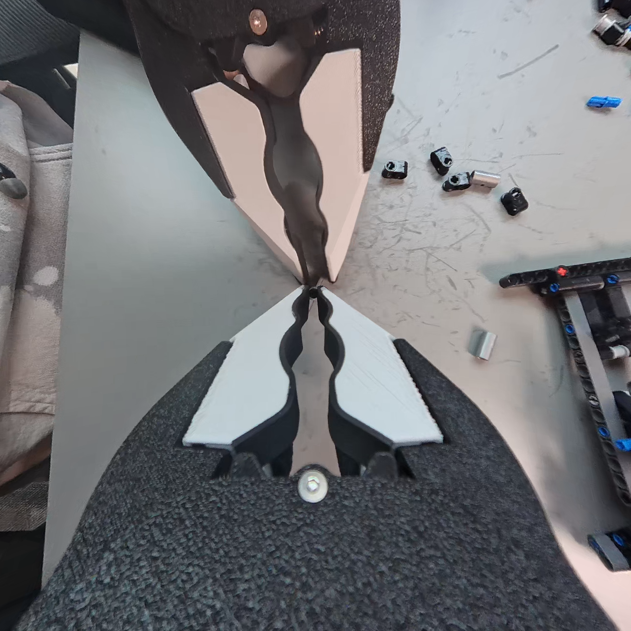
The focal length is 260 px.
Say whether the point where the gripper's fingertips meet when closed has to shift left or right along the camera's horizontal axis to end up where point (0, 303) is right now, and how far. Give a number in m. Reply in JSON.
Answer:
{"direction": "left", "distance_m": 0.183}

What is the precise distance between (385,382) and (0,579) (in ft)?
1.293

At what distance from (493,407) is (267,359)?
0.150m

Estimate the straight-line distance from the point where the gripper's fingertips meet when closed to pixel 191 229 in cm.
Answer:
9.9

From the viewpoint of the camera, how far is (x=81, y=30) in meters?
0.195

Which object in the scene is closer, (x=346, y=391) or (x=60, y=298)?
(x=346, y=391)

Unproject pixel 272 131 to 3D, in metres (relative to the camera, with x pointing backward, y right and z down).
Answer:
(-0.114, -0.018, -0.079)

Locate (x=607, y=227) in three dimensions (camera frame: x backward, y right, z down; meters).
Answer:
(-0.165, 0.182, -0.055)

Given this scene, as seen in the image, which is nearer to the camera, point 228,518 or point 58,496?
point 228,518

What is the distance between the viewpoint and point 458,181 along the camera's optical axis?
0.164 metres

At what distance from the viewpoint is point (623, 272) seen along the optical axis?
0.489 ft

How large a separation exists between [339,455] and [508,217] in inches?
7.26

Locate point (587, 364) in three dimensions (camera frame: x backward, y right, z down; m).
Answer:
(-0.147, 0.151, 0.027)

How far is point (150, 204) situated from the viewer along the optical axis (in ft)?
0.598

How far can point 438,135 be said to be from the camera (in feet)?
0.575

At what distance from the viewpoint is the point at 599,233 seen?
0.165m

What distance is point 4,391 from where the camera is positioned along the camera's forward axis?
0.167 metres

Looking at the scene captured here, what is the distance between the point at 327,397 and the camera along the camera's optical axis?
0.548 feet

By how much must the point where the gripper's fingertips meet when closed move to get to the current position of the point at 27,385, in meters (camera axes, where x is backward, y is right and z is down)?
(-0.025, -0.194, 0.062)

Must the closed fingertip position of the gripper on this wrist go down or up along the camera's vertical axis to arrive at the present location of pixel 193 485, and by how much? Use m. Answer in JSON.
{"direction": "down", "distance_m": 0.050}

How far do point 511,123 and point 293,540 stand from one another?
0.808 feet

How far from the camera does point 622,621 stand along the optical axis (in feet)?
0.487

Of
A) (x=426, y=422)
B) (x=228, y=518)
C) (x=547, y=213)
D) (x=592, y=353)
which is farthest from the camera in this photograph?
(x=547, y=213)

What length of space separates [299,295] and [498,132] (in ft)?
0.576

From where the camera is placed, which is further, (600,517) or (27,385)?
(27,385)

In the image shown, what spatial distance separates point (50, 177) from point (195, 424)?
24.4 centimetres

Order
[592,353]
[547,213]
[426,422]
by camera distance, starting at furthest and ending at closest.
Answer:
[547,213]
[592,353]
[426,422]
